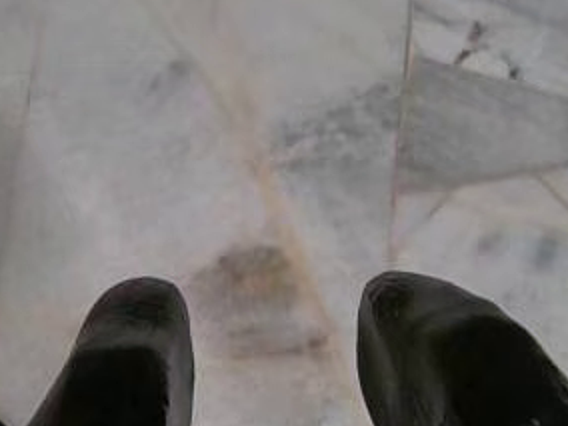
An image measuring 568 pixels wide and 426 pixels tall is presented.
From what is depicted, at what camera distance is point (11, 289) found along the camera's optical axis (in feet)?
2.139

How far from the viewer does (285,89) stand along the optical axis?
73.0cm

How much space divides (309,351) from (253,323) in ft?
0.175

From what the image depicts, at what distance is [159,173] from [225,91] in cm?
9.5

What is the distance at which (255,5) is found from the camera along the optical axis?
74.1 centimetres

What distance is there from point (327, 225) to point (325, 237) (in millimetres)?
11

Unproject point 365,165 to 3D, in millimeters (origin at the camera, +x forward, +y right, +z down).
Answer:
(731, 70, -42)

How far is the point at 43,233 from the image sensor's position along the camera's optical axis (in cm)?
66.6

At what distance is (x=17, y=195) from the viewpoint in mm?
668

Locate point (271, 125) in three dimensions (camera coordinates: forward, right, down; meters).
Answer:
(0.721, -0.012, -0.077)

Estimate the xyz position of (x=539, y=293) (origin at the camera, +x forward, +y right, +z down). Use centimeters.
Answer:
(74.2, 22.4, 7.2)

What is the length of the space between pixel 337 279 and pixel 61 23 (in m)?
0.331

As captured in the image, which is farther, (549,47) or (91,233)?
(549,47)

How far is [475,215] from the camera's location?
74.3 centimetres

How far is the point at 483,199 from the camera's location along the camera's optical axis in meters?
0.748

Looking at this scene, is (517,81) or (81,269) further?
(517,81)

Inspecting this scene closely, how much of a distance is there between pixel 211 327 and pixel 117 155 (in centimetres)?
16.9

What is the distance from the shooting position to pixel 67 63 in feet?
2.289

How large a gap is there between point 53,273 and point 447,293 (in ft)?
1.992

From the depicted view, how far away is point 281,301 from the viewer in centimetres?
69.2
